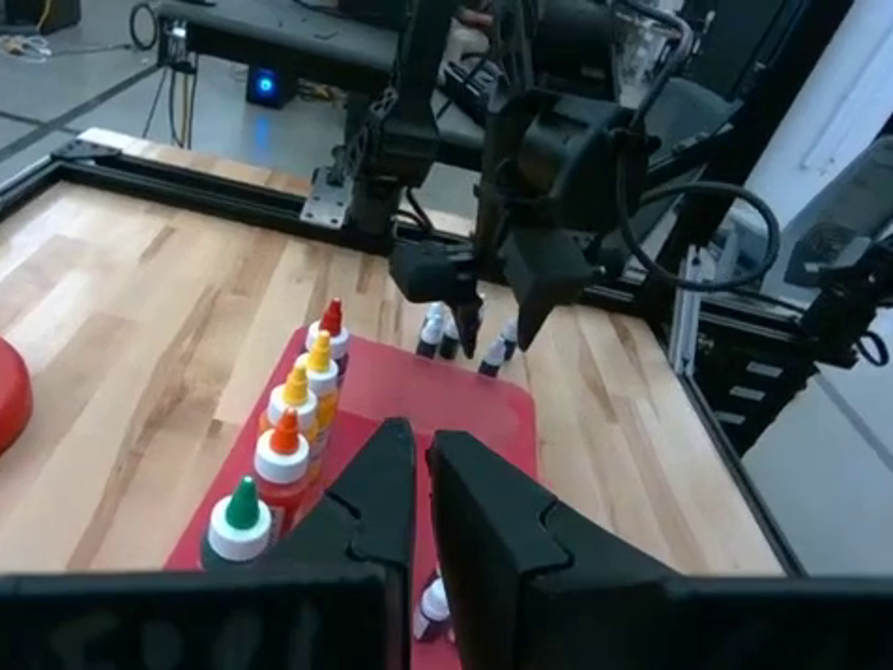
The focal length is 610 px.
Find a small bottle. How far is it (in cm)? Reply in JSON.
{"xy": [242, 521], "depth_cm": 26.6}
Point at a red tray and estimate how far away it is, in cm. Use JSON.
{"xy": [399, 384], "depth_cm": 53.0}
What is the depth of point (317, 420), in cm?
38.2
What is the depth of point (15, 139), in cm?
279.3
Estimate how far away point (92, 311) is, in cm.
52.0
